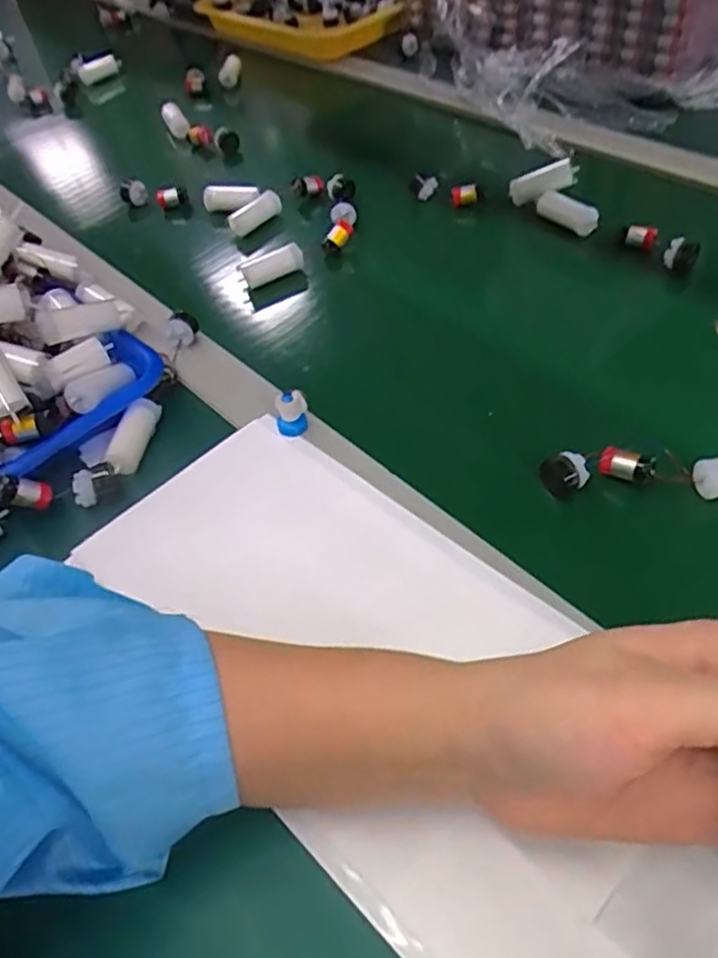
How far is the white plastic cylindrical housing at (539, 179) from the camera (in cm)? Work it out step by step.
Edge pixels: (508, 196), (578, 167)
True size ≈ 6.4 cm
Size in pixels = √((578 - 508)² + (196 - 167)²) = 76 px
Focal length ≈ 680 px
Depth = focal length × true size / size in pixels = 680 × 6.4 / 76 = 57.3 cm
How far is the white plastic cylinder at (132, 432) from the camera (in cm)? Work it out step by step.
Edge pixels: (150, 399), (114, 474)
True size ≈ 5.1 cm
Size in pixels = √((150 - 114)² + (474 - 399)²) = 83 px
Depth = focal length × true size / size in pixels = 680 × 5.1 / 83 = 41.8 cm
